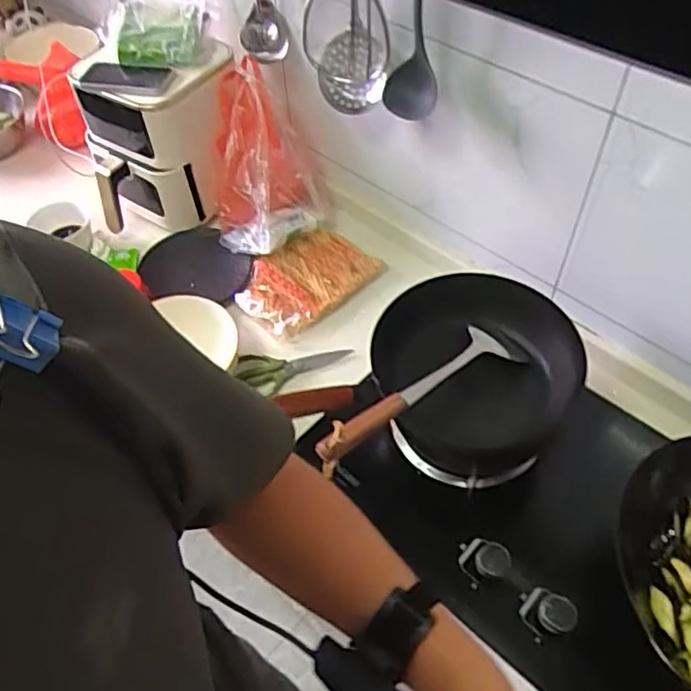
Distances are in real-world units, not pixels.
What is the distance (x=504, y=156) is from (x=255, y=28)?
49.0 centimetres

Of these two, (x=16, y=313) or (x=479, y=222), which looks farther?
(x=479, y=222)

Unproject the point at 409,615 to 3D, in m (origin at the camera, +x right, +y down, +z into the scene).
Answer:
(0.045, 0.192, 0.447)

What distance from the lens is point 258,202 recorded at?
3.886 ft

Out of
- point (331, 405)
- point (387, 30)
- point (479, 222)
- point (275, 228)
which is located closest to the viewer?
point (331, 405)

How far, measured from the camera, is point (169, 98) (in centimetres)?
113.2

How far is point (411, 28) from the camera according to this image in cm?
92.2

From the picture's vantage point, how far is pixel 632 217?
0.865 meters

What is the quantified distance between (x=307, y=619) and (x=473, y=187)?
1133 millimetres

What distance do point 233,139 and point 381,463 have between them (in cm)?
66.5

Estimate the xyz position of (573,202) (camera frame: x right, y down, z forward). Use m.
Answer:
(0.333, -0.208, 0.920)

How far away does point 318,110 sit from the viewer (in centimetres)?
122.4

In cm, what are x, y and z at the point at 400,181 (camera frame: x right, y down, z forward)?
(10.3, -30.6, 117.9)

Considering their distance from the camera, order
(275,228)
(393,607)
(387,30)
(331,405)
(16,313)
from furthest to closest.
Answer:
1. (275,228)
2. (387,30)
3. (331,405)
4. (393,607)
5. (16,313)

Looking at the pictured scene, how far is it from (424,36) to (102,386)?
0.814 metres

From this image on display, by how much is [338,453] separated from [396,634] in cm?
29.8

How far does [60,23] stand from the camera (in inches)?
68.99

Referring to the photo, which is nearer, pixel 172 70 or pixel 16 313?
pixel 16 313

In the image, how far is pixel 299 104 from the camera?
126.3 cm

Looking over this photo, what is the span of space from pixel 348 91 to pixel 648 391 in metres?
0.664

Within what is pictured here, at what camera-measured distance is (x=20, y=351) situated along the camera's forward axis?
0.727 feet

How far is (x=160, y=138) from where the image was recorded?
1123 mm
